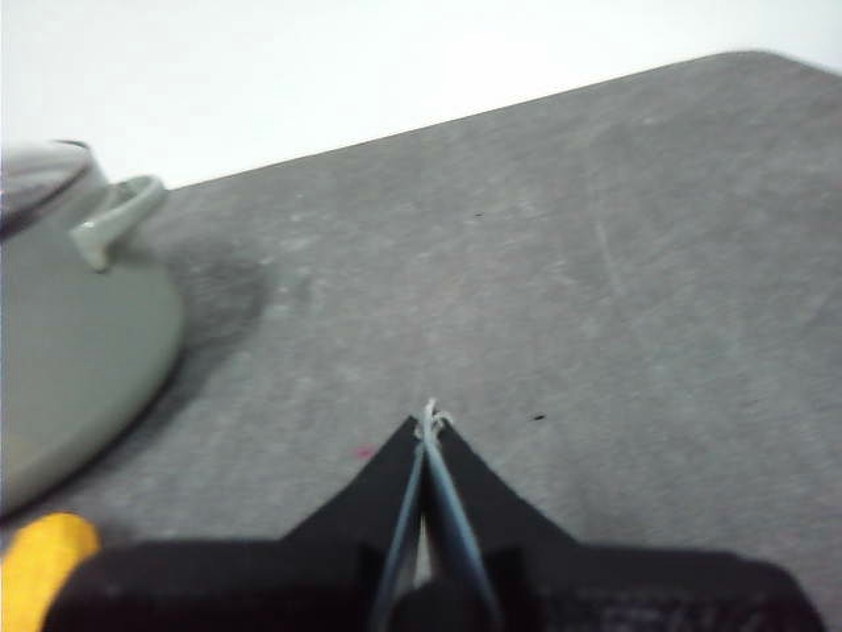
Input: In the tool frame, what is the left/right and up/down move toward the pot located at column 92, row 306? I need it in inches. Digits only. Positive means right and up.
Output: (-6.9, -1.4)
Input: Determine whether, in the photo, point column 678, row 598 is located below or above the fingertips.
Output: below
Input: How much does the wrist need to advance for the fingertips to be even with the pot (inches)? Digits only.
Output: 7.3
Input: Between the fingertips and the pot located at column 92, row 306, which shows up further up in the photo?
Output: the pot located at column 92, row 306
